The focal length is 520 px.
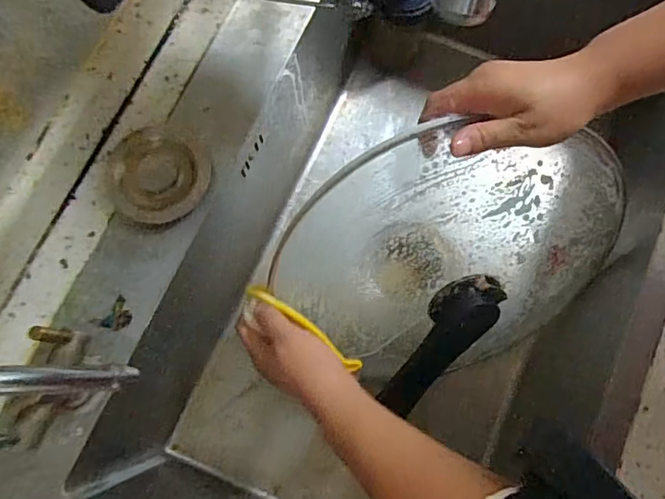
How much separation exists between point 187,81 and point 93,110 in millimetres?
83

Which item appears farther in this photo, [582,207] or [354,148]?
[354,148]

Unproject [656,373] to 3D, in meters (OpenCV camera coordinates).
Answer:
(0.260, 0.100, 0.410)

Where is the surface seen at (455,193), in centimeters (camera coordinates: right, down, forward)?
(8.9, -4.0, 38.0)

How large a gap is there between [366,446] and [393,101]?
0.455 meters

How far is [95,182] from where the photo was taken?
1.474 feet

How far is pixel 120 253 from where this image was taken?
434mm

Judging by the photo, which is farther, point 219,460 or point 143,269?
point 219,460

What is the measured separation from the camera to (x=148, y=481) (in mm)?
512

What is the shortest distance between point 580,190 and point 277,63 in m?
0.284

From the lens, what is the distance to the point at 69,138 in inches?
16.86

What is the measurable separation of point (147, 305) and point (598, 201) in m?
0.379

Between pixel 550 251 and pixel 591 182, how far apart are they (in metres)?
0.064

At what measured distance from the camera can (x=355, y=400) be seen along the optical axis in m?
0.391

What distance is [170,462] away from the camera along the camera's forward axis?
0.564 metres

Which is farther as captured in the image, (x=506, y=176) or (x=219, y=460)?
(x=219, y=460)

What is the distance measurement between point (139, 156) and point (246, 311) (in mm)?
155

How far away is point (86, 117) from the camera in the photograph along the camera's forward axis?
434 mm

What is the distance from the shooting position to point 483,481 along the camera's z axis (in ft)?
1.064

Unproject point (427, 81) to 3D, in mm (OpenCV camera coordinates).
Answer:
(126, -222, 690)

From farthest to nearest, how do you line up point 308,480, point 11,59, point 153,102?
1. point 308,480
2. point 153,102
3. point 11,59

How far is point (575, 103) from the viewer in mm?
332

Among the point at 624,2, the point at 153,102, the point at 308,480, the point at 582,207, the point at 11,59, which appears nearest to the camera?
the point at 11,59
